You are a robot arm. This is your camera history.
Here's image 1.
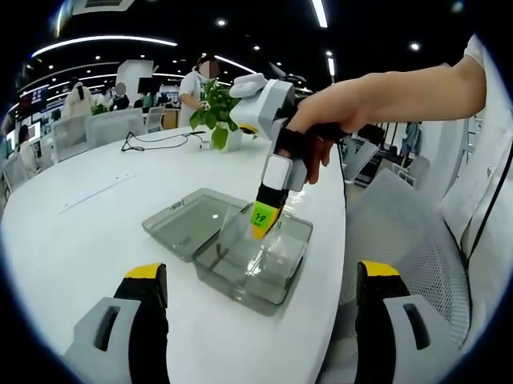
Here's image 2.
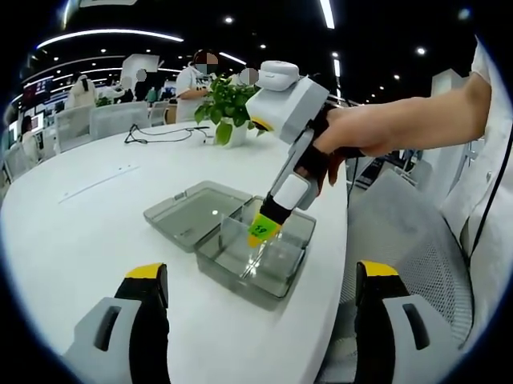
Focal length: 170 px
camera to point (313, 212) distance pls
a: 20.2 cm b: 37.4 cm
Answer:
b
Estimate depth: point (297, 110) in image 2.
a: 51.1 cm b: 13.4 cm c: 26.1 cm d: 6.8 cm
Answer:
b
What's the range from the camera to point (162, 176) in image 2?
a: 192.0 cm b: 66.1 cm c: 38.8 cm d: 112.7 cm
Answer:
c
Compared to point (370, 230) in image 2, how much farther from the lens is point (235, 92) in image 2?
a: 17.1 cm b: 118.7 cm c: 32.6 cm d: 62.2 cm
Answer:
c
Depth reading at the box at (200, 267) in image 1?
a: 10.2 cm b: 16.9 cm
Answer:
b
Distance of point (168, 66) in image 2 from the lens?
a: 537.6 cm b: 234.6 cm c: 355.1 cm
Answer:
c
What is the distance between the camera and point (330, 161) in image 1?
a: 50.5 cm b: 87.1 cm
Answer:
b
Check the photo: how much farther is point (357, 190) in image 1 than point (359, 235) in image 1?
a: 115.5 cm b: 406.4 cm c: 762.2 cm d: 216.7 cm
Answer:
d
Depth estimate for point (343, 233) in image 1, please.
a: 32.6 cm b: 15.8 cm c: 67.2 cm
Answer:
a
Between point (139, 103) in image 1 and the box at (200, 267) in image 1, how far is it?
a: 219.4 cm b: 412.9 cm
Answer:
b
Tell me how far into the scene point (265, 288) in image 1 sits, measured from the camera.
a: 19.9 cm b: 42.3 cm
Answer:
a
